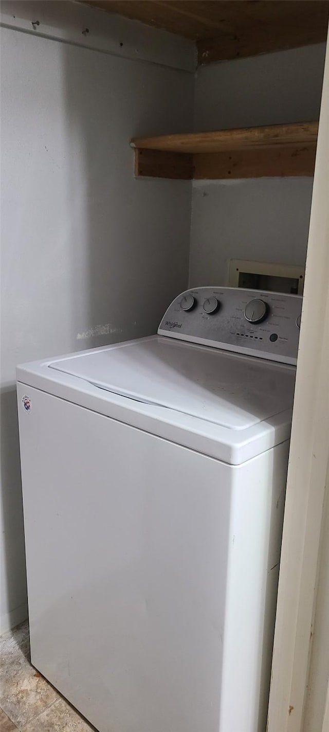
Tell me how far into the scene the washer control panel at column 237, row 320 sits, measured from the camera. In feet, please. 9.7
Give the depth of the washer lid relative to the camera. In feet, please. 8.4
How far is the surface at column 77, row 340 from me, looking through this camera, in feet? 10.3
